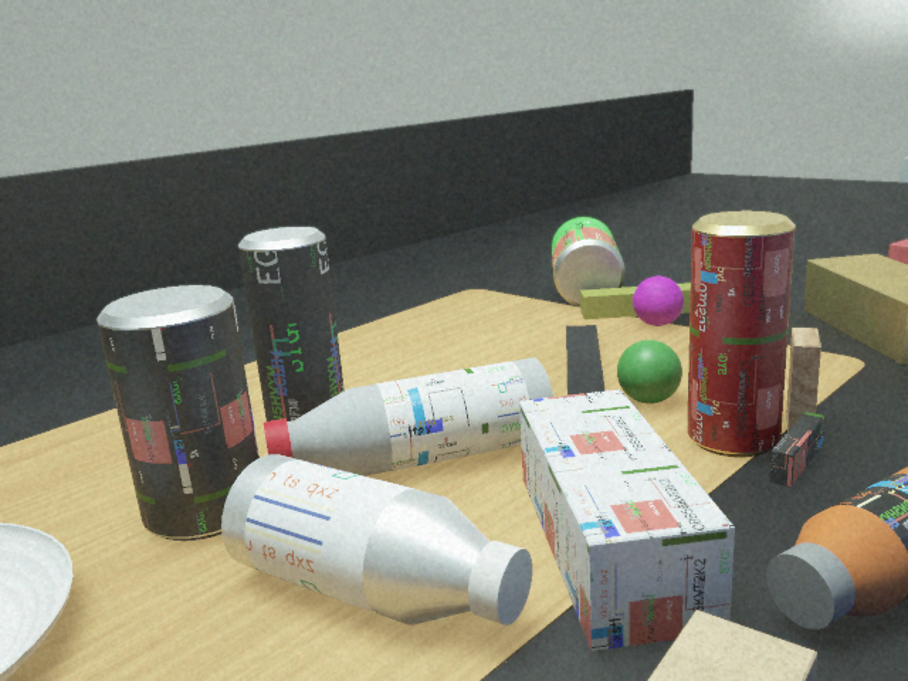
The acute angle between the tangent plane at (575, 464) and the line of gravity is 90°.
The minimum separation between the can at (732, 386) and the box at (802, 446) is 0.8 centimetres.
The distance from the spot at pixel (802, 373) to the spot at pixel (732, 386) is 5.5 centimetres.
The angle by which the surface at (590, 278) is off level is 90°.
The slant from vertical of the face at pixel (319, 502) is 61°.
